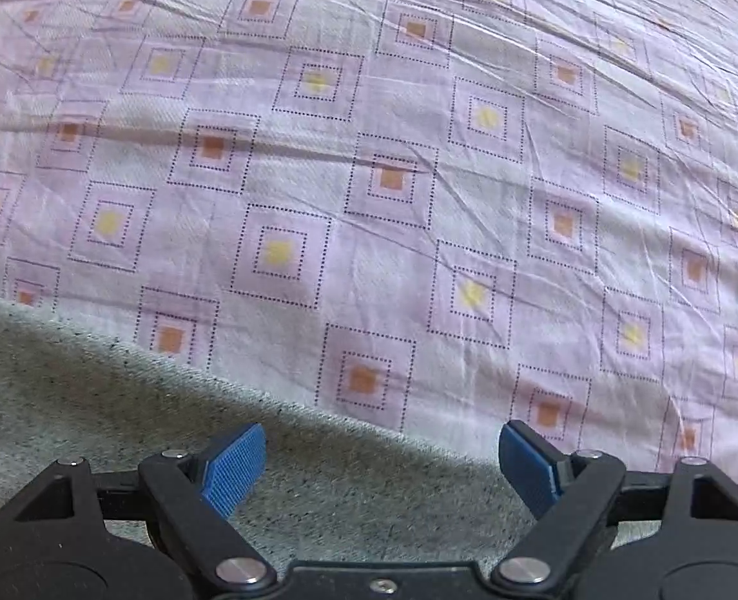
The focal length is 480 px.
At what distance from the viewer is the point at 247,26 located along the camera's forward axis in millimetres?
235

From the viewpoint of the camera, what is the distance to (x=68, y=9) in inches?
9.24

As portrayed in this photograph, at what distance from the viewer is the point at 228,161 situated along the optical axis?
0.220 meters

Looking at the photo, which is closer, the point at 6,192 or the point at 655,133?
the point at 6,192

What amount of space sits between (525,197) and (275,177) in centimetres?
12.1

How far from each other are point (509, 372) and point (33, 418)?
222 millimetres

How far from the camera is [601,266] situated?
0.734ft

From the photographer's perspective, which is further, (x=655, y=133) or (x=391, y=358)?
(x=655, y=133)

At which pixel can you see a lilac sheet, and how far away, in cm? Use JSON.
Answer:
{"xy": [380, 122], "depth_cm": 22.8}

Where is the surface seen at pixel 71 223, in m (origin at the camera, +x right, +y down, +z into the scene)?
(-0.151, -0.040, 0.211)

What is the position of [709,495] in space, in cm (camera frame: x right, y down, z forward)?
(7.0, 4.0, 7.6)

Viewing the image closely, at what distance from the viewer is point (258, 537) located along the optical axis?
18.8cm

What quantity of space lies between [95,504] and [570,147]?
0.254 metres

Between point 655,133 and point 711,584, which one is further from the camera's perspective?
point 655,133

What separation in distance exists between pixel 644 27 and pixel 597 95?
95 mm

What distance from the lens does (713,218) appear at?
235 mm

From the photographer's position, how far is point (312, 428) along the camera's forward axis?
0.197m

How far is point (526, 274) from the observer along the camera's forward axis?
8.67 inches
